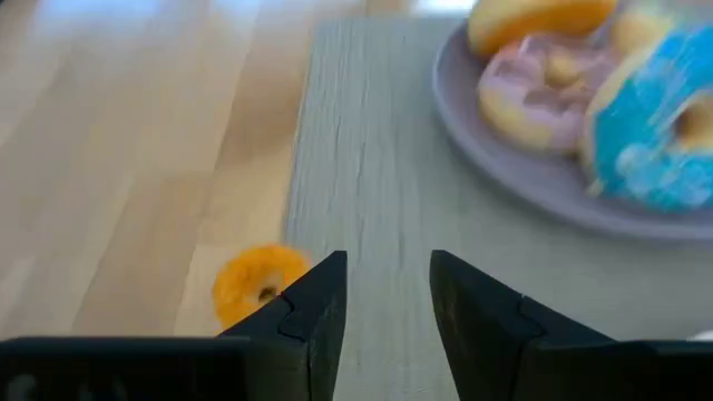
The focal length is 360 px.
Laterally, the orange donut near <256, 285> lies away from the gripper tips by 2.2 in left.
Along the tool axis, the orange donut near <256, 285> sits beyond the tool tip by 1.7 in.
